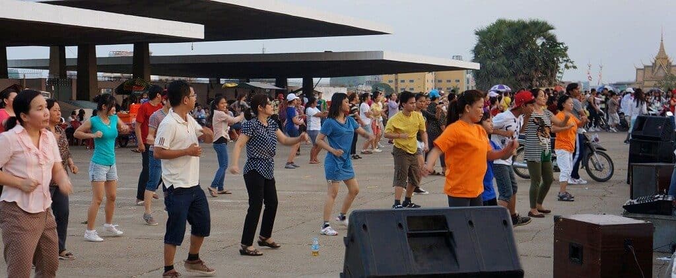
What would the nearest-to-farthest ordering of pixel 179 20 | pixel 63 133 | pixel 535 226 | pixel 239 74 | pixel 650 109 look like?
pixel 63 133 → pixel 535 226 → pixel 650 109 → pixel 179 20 → pixel 239 74

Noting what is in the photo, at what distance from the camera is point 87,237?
9.11 m

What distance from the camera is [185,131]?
7191mm

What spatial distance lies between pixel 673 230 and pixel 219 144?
697cm

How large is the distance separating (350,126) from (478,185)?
2.80 m

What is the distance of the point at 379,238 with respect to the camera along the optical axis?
5.17 meters

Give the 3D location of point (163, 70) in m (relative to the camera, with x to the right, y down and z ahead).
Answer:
(-12.05, -4.69, 58.62)

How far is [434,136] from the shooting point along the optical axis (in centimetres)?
1627

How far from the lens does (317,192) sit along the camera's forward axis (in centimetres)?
1386

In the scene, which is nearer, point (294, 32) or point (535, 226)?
point (535, 226)

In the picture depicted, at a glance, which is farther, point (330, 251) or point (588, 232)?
point (330, 251)

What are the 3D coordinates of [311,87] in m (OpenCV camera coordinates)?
(-1.78, -3.43, 56.62)

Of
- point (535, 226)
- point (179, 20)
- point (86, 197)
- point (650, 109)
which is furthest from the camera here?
point (179, 20)

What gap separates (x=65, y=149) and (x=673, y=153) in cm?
942

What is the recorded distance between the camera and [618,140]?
88.1 ft

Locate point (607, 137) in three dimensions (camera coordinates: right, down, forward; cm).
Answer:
(925, -7, 2914)

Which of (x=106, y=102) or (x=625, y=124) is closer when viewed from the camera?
(x=106, y=102)

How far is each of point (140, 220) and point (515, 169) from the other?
7720 mm

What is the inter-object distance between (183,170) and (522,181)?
9.51 m

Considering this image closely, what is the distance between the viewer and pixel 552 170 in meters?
10.9

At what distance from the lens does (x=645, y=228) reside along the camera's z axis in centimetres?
656

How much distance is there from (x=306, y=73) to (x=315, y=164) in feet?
117

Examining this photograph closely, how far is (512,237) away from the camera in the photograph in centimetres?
549
